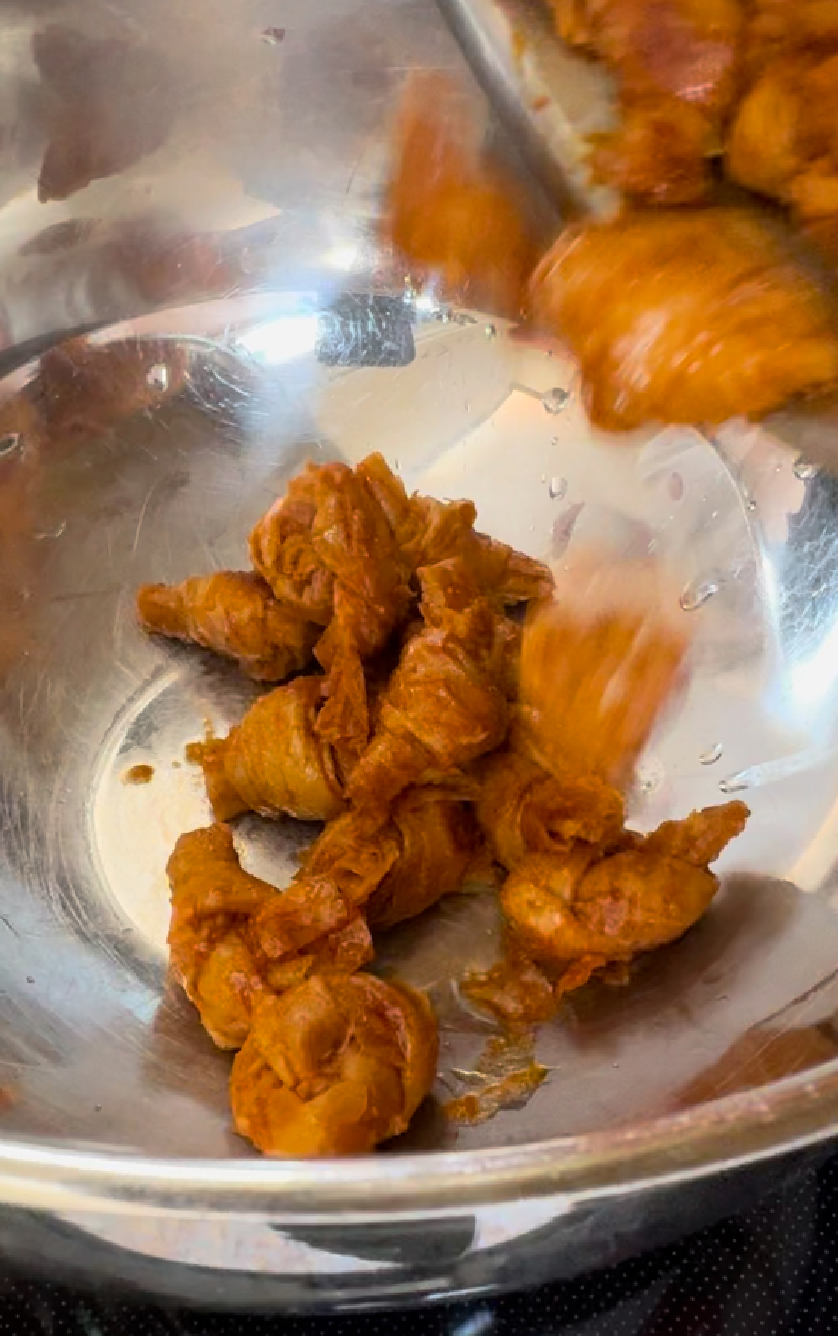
Operator: Let me know the depth of point [552, 853].
A) 0.629 m
B) 0.380 m
C) 1.044 m
Robot: B) 0.380 m
Operator: How far is it from the golden brown tofu knot at [334, 1067] over to point [552, 853]?
A) 0.069 m
B) 0.044 m
Robot: A) 0.069 m
Operator: How far is the golden brown tofu knot at [334, 1067] from where the picture was taken?
A) 0.735 m
B) 0.341 m
Robot: B) 0.341 m
Operator: Does point [658, 561] or point [764, 949] sit farther from the camera?
A) point [658, 561]
B) point [764, 949]
Robot: A) point [658, 561]
Operator: Give me the depth of point [777, 805].
A) 1.930 m
B) 0.890 m
C) 4.187 m
D) 0.410 m
Robot: D) 0.410 m
